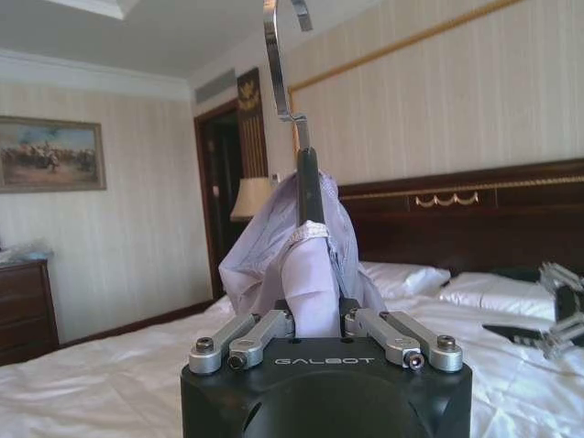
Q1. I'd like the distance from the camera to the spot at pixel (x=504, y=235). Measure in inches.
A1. 70.9 inches

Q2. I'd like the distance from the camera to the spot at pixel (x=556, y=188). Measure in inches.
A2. 63.5 inches

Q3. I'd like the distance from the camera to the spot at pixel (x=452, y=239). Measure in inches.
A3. 78.6 inches

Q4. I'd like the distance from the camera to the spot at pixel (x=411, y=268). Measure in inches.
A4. 80.6 inches

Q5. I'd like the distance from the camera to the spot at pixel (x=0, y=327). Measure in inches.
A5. 96.9 inches

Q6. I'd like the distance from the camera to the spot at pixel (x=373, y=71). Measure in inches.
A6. 90.4 inches

